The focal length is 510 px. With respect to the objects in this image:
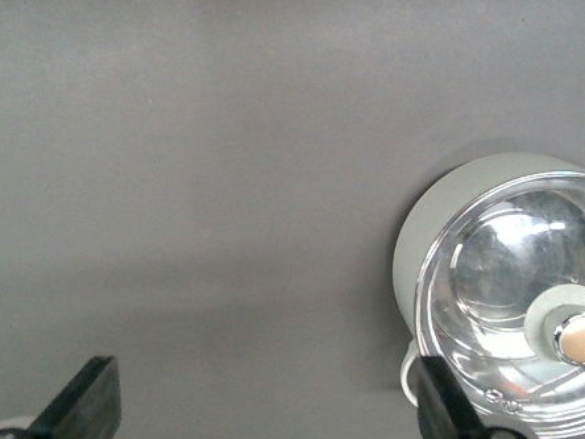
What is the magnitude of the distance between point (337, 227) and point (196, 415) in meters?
0.292

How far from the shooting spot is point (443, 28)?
52.2cm

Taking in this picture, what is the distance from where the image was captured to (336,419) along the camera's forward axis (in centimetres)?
62.9

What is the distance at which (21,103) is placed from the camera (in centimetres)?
55.4

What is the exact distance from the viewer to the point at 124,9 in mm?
528

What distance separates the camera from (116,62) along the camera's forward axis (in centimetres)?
54.1

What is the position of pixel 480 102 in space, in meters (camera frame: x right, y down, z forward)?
(0.201, -0.126, 0.538)

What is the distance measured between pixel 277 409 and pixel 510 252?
32.9 centimetres

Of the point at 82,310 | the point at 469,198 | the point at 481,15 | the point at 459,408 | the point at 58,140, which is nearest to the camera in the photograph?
the point at 459,408

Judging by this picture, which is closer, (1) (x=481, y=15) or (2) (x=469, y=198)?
(2) (x=469, y=198)

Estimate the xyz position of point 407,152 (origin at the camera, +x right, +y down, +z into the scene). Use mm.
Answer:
(126, -74, 553)

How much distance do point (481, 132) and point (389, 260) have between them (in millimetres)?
173

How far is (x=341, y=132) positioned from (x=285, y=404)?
332 mm

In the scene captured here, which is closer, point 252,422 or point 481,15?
point 481,15

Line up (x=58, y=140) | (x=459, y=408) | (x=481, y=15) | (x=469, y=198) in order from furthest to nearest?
(x=58, y=140)
(x=481, y=15)
(x=469, y=198)
(x=459, y=408)

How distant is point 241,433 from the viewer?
0.638 m

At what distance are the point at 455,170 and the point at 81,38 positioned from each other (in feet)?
1.384

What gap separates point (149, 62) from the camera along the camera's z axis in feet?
1.771

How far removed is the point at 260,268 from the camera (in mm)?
589

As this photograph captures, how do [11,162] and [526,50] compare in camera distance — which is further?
[11,162]

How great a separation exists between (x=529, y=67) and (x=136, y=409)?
23.64 inches

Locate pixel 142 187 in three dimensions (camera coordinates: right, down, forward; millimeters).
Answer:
(-168, -36, 572)

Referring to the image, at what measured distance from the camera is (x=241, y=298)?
598mm
